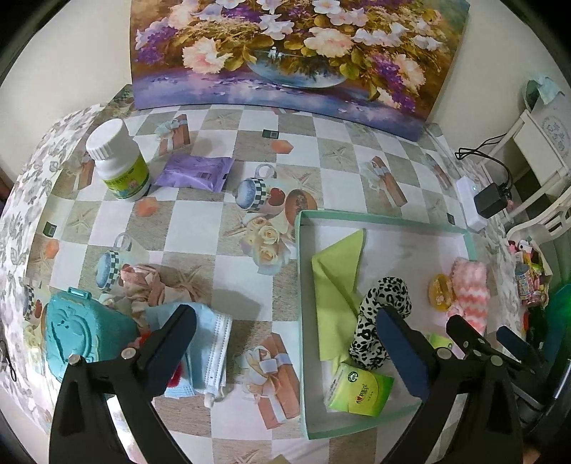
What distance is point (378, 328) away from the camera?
10.4 cm

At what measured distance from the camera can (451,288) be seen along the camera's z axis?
23.3 centimetres

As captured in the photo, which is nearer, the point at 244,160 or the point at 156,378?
the point at 156,378

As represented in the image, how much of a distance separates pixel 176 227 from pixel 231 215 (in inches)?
2.64

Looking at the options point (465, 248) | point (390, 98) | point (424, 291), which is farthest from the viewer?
point (390, 98)

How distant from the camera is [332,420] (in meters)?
0.173

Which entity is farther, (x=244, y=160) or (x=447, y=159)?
(x=447, y=159)

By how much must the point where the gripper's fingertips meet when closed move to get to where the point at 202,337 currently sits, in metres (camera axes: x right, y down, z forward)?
(-0.072, 0.047, 0.041)

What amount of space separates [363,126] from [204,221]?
34.9 centimetres

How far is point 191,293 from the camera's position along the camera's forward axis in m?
0.198

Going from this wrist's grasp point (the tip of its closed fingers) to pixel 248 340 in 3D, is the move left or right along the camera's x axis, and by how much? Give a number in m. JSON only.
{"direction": "left", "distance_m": 0.035}

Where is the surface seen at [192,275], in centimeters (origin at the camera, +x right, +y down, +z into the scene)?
(-9.7, 3.1, 21.5)

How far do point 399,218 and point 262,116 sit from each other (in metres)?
0.271

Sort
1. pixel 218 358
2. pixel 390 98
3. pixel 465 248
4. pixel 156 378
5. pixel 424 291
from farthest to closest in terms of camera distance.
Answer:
pixel 390 98 > pixel 465 248 > pixel 424 291 > pixel 218 358 > pixel 156 378

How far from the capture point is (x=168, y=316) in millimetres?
162

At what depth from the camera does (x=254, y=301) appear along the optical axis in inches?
8.50

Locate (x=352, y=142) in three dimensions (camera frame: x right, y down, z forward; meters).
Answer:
(0.116, -0.175, 0.329)

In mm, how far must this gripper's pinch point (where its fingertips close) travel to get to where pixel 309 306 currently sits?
95

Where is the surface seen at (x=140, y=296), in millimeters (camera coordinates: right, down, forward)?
(-140, 50, 176)

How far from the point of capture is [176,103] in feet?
1.024

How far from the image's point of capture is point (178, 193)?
249 mm

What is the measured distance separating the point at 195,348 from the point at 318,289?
0.129m

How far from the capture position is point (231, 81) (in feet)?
0.964

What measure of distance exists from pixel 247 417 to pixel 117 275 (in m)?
0.210

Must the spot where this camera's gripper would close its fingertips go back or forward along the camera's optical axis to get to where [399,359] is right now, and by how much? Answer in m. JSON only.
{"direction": "back", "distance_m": 0.052}

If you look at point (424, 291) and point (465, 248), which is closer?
point (424, 291)

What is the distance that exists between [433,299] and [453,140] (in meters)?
0.513
